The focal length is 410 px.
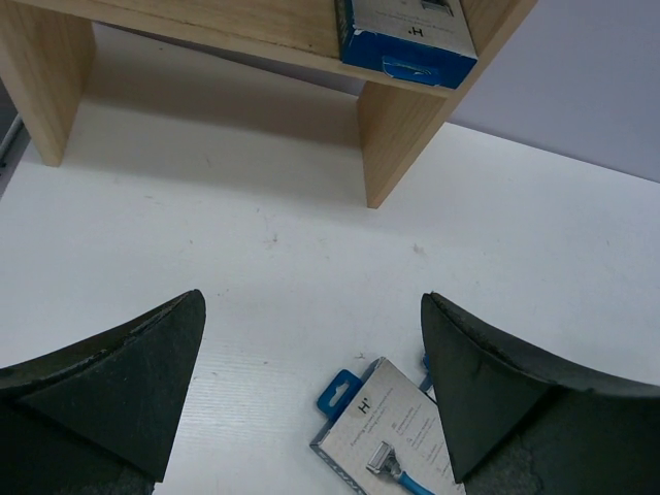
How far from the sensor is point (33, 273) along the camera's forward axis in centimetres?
39.2

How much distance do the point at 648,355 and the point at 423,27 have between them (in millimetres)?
574

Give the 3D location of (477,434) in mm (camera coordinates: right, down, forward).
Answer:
(35, 43, 94)

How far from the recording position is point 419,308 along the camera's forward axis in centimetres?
50.5

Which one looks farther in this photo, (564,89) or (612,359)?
(564,89)

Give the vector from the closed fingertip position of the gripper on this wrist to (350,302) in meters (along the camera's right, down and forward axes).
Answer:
(0.031, 0.043, 0.331)

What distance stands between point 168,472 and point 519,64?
67.2 cm

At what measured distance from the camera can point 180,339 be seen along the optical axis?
12.6 cm

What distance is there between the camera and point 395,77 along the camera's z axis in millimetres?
343

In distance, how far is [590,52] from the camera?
1.850 ft

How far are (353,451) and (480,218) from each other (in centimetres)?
38.8

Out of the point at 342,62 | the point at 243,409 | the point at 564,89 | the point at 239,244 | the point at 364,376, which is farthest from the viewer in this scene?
the point at 564,89

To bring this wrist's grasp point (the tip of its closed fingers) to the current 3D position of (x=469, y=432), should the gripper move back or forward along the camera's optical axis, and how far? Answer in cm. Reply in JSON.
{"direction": "back", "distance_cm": 5.0}

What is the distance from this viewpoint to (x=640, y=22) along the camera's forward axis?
52.2 centimetres

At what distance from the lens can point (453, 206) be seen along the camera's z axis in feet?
1.966

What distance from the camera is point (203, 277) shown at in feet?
1.450

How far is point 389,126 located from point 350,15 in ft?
0.653

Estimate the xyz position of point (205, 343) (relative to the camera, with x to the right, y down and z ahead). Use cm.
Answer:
(-12.4, 9.4, 41.2)

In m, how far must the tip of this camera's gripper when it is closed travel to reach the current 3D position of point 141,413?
0.069

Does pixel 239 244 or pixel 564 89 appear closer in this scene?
pixel 239 244

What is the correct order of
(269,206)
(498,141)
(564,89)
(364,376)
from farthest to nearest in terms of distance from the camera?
(498,141)
(564,89)
(269,206)
(364,376)

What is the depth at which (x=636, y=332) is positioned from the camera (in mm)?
599

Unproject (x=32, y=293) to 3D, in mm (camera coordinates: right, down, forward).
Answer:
(-284, 40, 385)

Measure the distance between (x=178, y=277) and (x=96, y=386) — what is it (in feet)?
1.220

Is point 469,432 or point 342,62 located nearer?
point 469,432

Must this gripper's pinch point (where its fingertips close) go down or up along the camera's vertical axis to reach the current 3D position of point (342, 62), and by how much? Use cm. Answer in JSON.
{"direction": "up", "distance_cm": 17.4}

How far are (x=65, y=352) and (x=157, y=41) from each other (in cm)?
60.6
